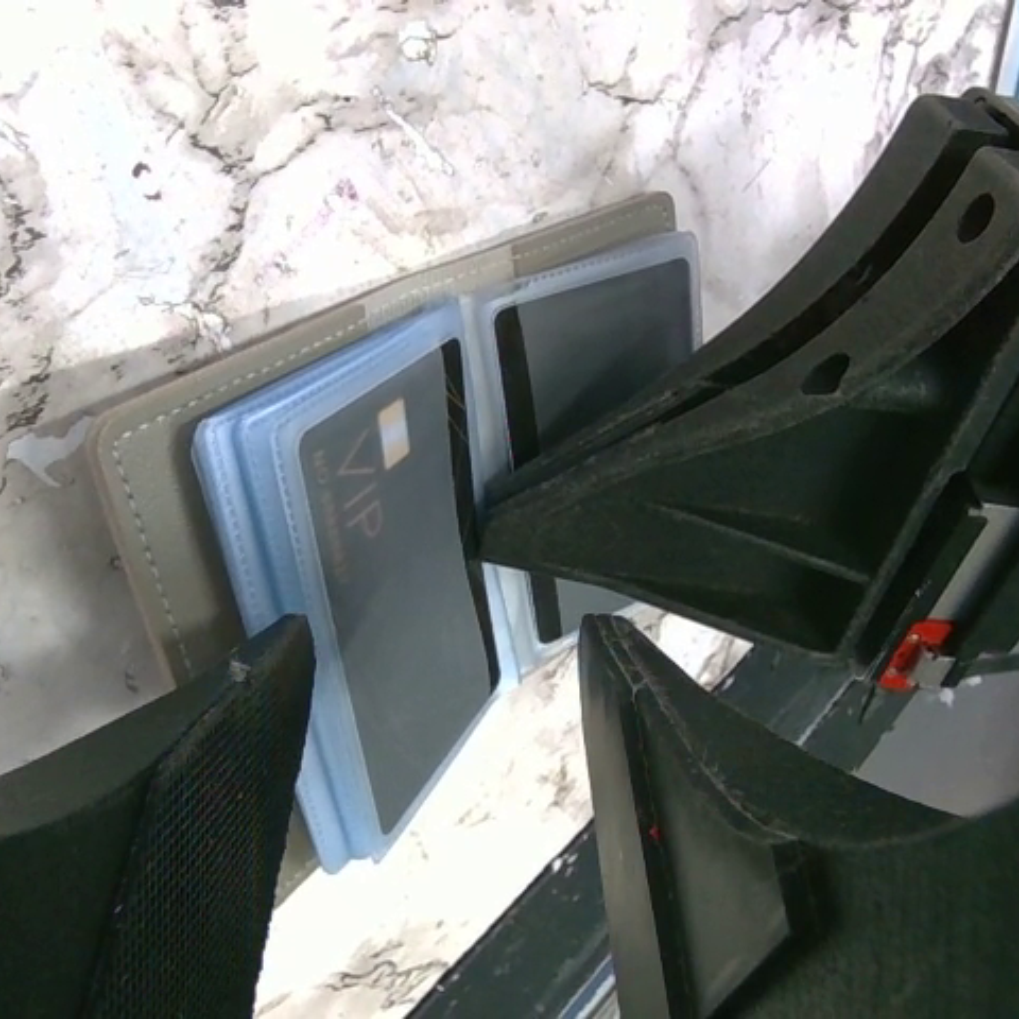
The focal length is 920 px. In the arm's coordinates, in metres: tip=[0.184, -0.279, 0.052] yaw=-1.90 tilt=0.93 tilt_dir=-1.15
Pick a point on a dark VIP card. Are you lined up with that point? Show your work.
Dark VIP card: pixel (400, 531)
Spot straight below the gripper: (352, 595)
Gap right in the image ≈ 0.014 m
Gap up in the image ≈ 0.008 m
Image right, in the arm's axes = (cos(yaw), sin(yaw)) = (cos(-1.90), sin(-1.90)) = (-0.323, -0.946)
Image up, in the arm's axes = (-sin(yaw), cos(yaw)) = (0.946, -0.323)
Move = gap right × image right + gap up × image up = 0.014 × (-0.323, -0.946) + 0.008 × (0.946, -0.323) = (0.003, -0.016) m
Goal = tip + move = (0.184, -0.279) + (0.003, -0.016) = (0.187, -0.295) m
Length of the move = √(0.003² + (-0.016)²) = 0.016 m
Lined up (within 0.02 m)? 0.016 < 0.02, so yes
